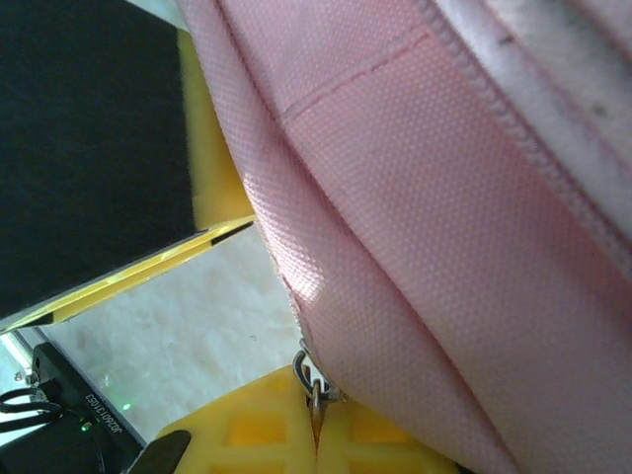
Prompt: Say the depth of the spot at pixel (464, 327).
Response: ~5.3 cm

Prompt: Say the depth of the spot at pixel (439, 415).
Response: ~5.5 cm

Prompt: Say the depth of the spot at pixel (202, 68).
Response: ~6.4 cm

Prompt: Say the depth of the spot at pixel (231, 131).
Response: ~6.2 cm

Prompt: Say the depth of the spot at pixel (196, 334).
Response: ~23.3 cm

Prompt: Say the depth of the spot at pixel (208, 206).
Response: ~6.4 cm

